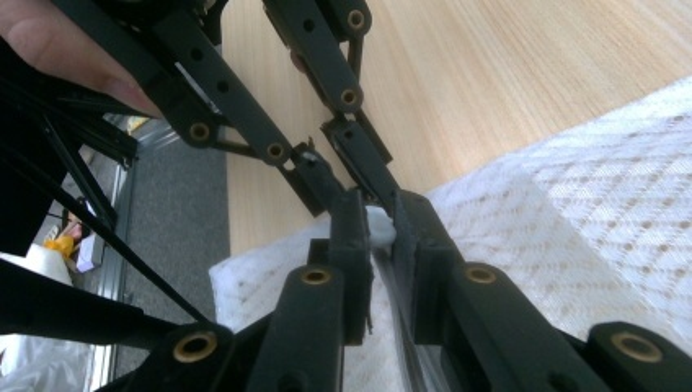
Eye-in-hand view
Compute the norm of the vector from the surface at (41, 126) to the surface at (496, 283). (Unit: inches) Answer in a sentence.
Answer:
A straight line from the surface at (41, 126) to the surface at (496, 283) would be 57.0 in long.
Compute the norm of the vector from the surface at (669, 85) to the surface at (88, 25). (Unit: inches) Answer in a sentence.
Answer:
A straight line from the surface at (669, 85) to the surface at (88, 25) would be 7.4 in long.
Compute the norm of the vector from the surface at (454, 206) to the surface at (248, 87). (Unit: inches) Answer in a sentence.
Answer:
A straight line from the surface at (454, 206) to the surface at (248, 87) would be 5.7 in long.
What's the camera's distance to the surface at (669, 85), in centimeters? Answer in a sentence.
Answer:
The surface at (669, 85) sits 12.6 cm from the camera.
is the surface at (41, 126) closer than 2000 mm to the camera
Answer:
Yes
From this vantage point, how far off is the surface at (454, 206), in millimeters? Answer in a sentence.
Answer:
From the viewpoint of this photo, the surface at (454, 206) is 138 mm away.
